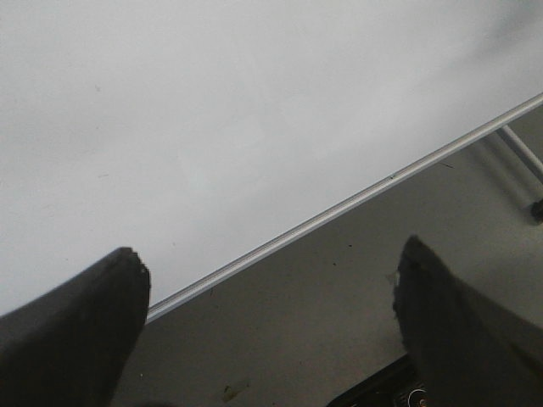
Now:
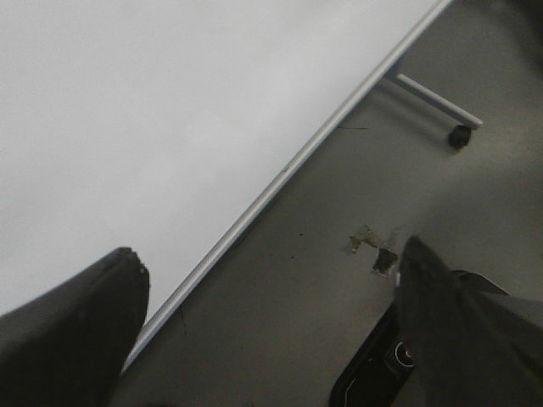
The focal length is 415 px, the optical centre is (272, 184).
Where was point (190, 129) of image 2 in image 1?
[329, 106]
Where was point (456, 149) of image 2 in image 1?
[537, 221]
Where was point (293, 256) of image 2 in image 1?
[335, 264]
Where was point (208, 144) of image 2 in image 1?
[337, 126]
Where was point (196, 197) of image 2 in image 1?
[305, 172]
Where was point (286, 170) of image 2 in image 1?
[392, 178]
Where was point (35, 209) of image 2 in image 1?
[177, 128]
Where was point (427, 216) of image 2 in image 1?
[483, 277]
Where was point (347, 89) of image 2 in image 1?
[481, 121]
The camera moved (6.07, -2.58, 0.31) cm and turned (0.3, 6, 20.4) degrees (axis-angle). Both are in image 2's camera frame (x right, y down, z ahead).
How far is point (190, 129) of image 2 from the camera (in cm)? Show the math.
Same point in image 1: (329, 106)
Lens distortion: small
Without the rotation = (329, 106) rotated by (-0.3, -6, -20.4) degrees = (256, 101)
Shift in x = 256 - 190 = 66 px
Pixels from centre = 256 - 272 = -16 px
Depth = (focal length · move right - pixels from centre · move ahead) / shift = (415 · 6.07 - (-16) · 0.31) / 66 = (2519.05 - (-4.96)) / 66 = 2524.01 / 66 = 38.2 cm
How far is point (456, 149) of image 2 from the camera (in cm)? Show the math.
Same point in image 1: (537, 221)
Lens distortion: small
Without the rotation = (537, 221) rotated by (-0.3, -6, -20.4) degrees = (477, 139)
Shift in x = 477 - 456 = 21 px
Pixels from centre = 477 - 272 = 205 px
Depth = (focal length · move right - pixels from centre · move ahead) / shift = (415 · 6.07 - 205 · 0.31) / 21 = (2519.05 - 63.55) / 21 = 2455.5 / 21 = 116.9 cm
